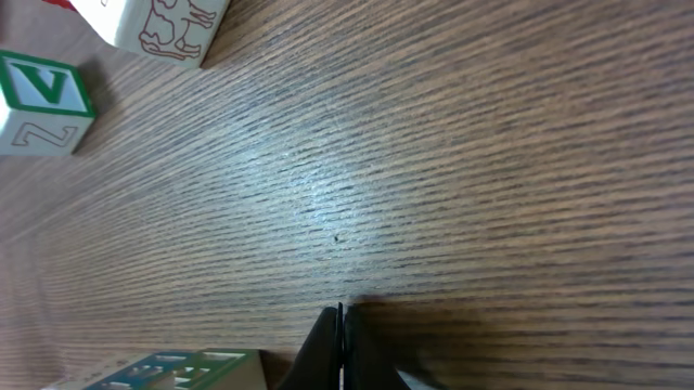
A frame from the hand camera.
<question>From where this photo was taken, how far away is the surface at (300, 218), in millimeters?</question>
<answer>105 mm</answer>
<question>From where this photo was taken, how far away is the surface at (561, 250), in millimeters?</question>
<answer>74 mm</answer>
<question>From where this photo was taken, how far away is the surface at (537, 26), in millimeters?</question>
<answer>72 mm</answer>
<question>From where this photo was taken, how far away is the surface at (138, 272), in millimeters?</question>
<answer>149 mm</answer>
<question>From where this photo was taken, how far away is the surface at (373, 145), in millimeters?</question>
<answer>92 mm</answer>
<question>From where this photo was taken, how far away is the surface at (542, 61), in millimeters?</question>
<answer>73 mm</answer>
